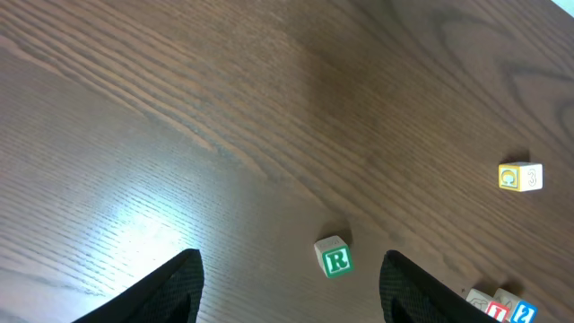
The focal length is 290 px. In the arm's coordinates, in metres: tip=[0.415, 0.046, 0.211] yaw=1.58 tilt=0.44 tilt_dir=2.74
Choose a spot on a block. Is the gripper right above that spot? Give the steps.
Block: at (332, 248)
Going straight down, the gripper lands at: (249, 182)
Gap right in the picture ≈ 0.084 m
Gap up in the picture ≈ -0.067 m
Picture right, in the arm's axes = (cos(yaw), sin(yaw)) = (cos(1.58), sin(1.58)) = (-0.009, 1.000)
Picture up, in the arm's axes = (-sin(yaw), cos(yaw)) = (-1.000, -0.009)
Move = gap right × picture right + gap up × picture up = 0.084 × (-0.009, 1.000) + (-0.067) × (-1.000, -0.009) = (0.066, 0.085) m
New position = tip + move = (0.415, 0.046) + (0.066, 0.085) = (0.481, 0.131) m
Distance to move = √(0.066² + 0.085²) = 0.108 m
Lined up (within 0.02 m)? 0.108 ≥ 0.02, so no
